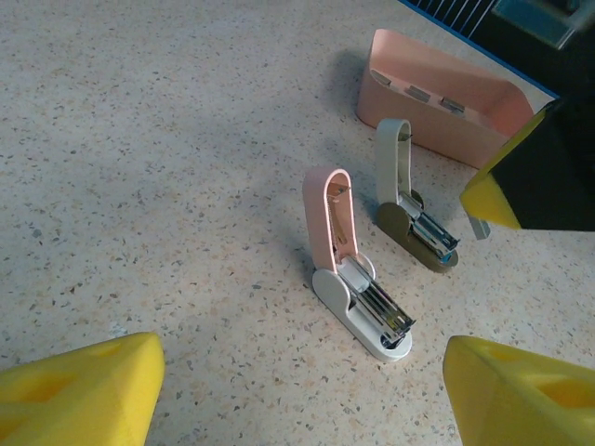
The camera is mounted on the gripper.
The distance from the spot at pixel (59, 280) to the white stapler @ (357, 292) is 6 in.
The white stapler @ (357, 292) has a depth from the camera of 8 in.
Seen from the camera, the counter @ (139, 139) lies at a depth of 10 in.
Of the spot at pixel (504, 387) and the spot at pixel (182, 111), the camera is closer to the spot at pixel (504, 387).
